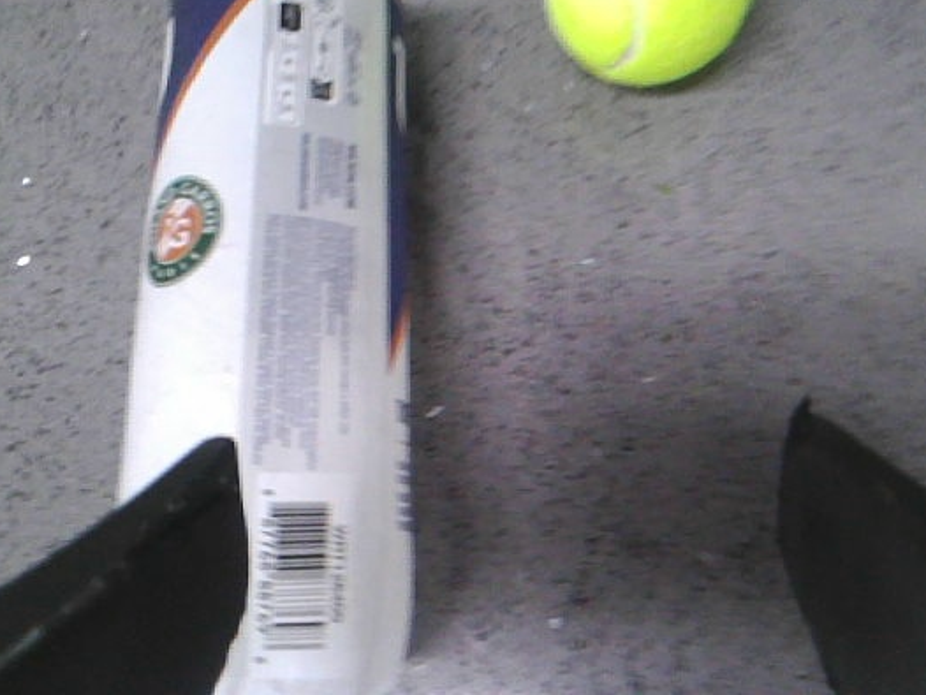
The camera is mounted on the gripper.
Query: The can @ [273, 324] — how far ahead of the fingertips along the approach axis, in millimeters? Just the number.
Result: 101
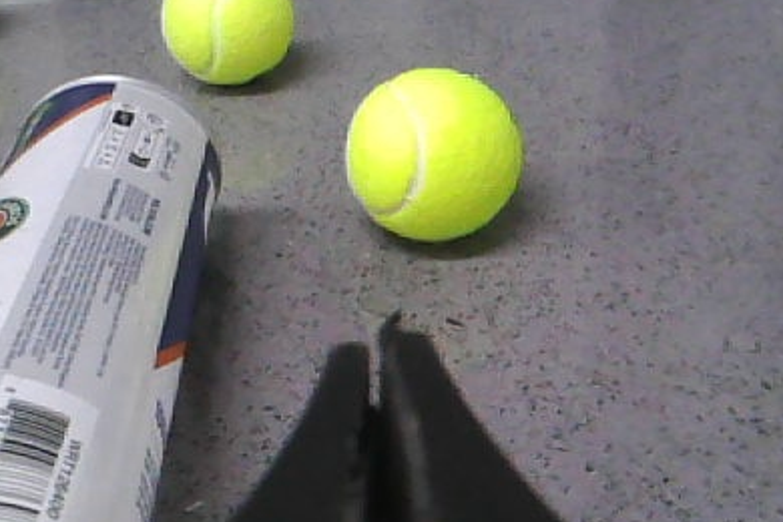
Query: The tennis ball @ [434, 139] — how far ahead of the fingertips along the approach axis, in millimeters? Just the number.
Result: 233
